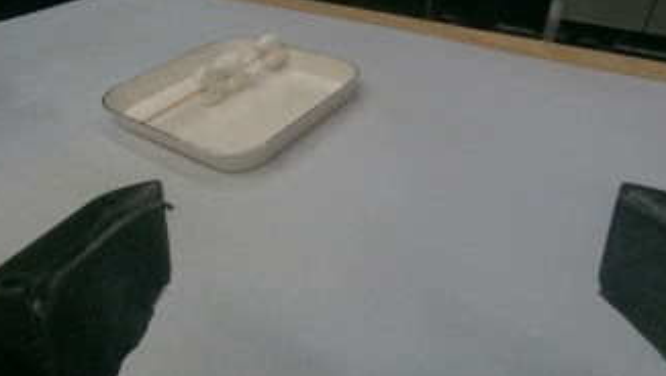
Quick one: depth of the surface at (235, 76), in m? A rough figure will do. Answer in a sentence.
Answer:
Relative to the camera, the surface at (235, 76) sits at a depth of 0.36 metres.
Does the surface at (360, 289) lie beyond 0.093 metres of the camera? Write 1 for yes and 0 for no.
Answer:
1
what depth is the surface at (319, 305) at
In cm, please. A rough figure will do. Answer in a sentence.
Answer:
The range from the camera to the surface at (319, 305) is 20 centimetres.
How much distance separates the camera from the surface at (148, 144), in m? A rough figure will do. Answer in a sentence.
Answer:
Looking through the camera, the surface at (148, 144) is about 0.30 metres away.
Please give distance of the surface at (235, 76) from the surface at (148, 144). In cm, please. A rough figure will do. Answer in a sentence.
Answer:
The distance from the surface at (235, 76) to the surface at (148, 144) is 10 centimetres.
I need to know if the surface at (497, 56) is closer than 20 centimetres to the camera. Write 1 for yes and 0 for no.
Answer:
0
